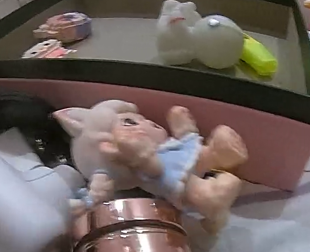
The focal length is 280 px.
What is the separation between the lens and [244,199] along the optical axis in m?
0.14

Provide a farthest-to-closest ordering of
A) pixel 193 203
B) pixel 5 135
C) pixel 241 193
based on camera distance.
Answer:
pixel 5 135 > pixel 241 193 > pixel 193 203

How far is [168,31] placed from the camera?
0.21m

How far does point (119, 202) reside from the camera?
9.7cm

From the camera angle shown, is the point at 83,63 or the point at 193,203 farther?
the point at 83,63

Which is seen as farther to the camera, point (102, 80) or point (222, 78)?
point (102, 80)

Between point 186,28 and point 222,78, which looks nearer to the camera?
point 222,78

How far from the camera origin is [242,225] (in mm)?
126

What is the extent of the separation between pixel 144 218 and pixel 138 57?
0.19 metres

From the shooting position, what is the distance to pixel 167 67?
129mm

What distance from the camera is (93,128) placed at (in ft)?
0.39

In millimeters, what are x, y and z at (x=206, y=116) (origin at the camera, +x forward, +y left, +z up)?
(134, -24, 5)

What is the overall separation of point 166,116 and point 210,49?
0.09 metres

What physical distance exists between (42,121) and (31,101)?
1.3 centimetres

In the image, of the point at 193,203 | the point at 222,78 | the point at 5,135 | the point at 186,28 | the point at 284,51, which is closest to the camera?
the point at 193,203

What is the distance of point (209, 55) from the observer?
21.4 cm

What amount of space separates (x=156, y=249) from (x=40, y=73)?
12.1cm

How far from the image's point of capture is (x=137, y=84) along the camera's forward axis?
0.455ft

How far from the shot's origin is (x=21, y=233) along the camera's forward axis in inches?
3.54

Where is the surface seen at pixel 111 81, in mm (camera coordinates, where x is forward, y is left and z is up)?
(142, 22, 23)

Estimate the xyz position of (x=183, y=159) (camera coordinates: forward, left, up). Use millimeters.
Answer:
(108, -11, -13)

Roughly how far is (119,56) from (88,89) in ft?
0.39
